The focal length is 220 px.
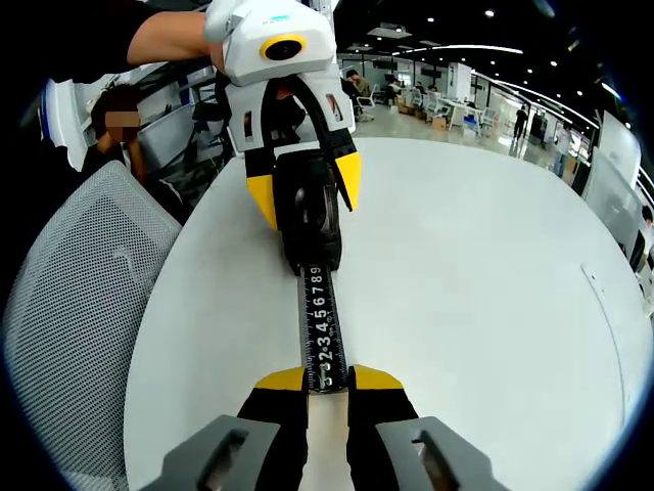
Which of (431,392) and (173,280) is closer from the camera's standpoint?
(431,392)

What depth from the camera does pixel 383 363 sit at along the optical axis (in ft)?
0.41

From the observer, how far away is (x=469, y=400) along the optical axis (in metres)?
0.10

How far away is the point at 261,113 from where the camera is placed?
5.05 inches

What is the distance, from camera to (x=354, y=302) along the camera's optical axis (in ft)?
0.52

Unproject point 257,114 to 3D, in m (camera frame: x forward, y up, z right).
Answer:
(0.128, 0.109, -0.055)

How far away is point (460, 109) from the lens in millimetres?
2702

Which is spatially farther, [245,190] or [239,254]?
[245,190]

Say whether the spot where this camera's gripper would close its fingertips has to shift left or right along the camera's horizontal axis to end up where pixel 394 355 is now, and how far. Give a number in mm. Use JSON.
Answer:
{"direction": "right", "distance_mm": 38}

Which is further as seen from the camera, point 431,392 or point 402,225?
point 402,225

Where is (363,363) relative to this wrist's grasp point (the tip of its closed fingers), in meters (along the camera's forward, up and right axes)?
(0.001, -0.004, 0.017)

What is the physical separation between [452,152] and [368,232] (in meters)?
0.37

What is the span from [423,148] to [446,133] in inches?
143.67

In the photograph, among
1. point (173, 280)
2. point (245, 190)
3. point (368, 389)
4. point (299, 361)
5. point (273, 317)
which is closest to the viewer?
point (368, 389)

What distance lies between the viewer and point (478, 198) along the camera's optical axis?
25.2 cm

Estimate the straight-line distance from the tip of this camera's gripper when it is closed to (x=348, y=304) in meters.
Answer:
0.04

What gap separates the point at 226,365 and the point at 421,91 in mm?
5004

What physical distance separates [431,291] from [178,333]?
219 millimetres

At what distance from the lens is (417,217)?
22.5 cm

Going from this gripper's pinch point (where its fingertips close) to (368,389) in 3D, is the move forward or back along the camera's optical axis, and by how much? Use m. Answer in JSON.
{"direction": "back", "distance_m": 0.049}

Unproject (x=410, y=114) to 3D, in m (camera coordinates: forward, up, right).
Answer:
(3.490, 3.004, 1.647)

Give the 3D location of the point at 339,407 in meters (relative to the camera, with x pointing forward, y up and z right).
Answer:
(0.109, -0.089, 0.006)

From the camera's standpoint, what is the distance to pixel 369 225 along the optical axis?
0.729ft

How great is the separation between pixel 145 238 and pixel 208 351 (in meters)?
0.20

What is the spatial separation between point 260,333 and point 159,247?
22.0 cm

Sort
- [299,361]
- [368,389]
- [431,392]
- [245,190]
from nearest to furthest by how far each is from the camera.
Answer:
1. [368,389]
2. [431,392]
3. [299,361]
4. [245,190]

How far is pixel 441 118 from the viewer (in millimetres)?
2858
